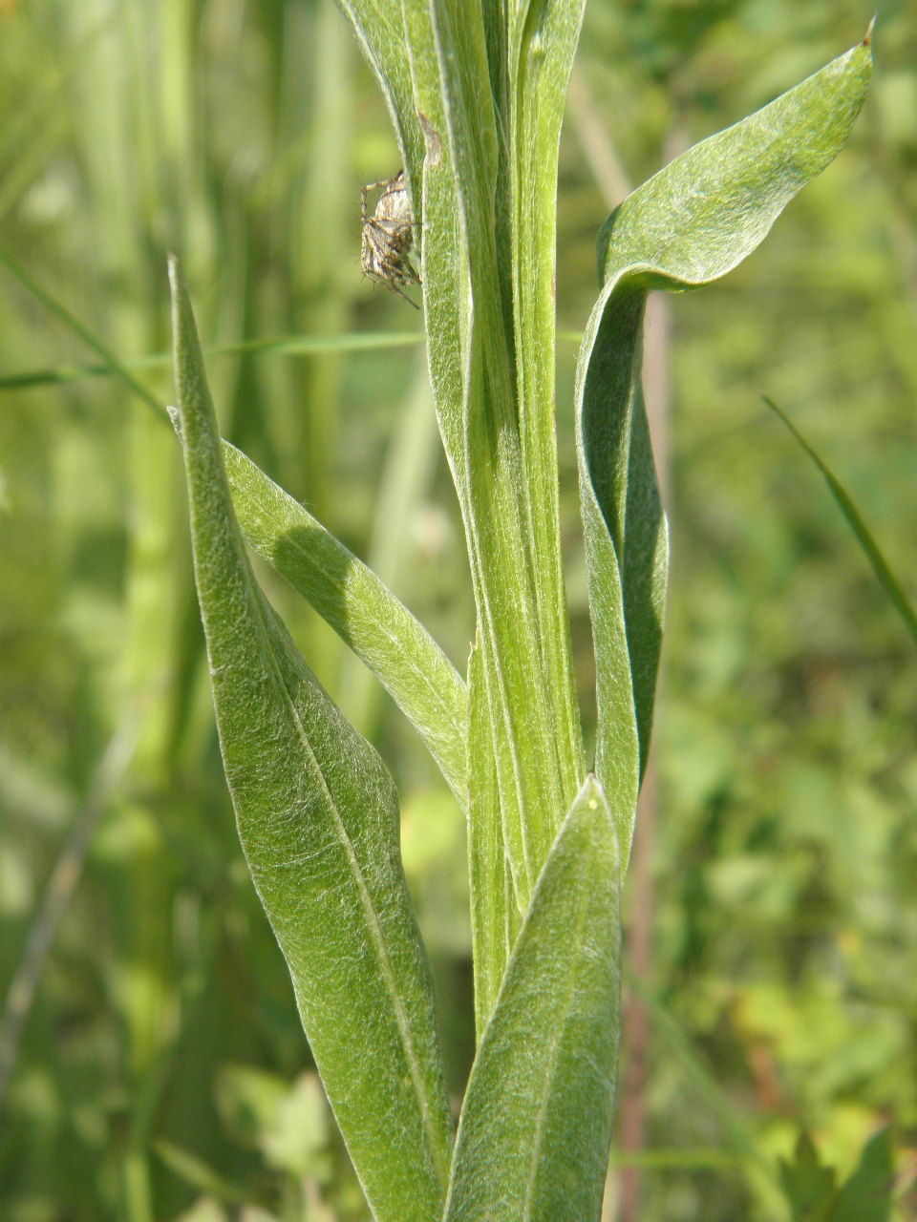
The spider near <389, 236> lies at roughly 0.145 m from the camera.
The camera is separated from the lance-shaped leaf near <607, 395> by 0.127 m.
